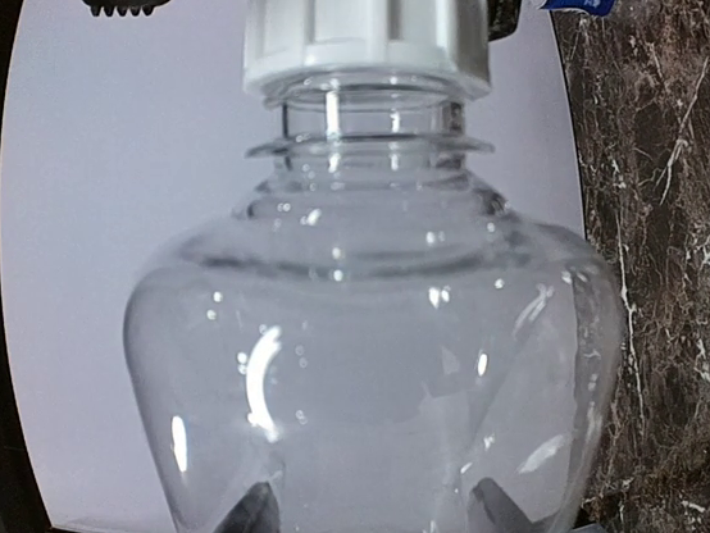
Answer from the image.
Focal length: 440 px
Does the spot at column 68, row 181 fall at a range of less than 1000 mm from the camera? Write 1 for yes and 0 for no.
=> 1
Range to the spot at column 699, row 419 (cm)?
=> 33.5 cm.
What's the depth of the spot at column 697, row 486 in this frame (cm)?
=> 32.1 cm.
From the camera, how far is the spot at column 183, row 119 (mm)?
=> 582 mm.
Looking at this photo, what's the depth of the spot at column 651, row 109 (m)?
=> 0.387 m.
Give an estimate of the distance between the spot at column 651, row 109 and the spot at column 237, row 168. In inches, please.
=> 20.9 in.
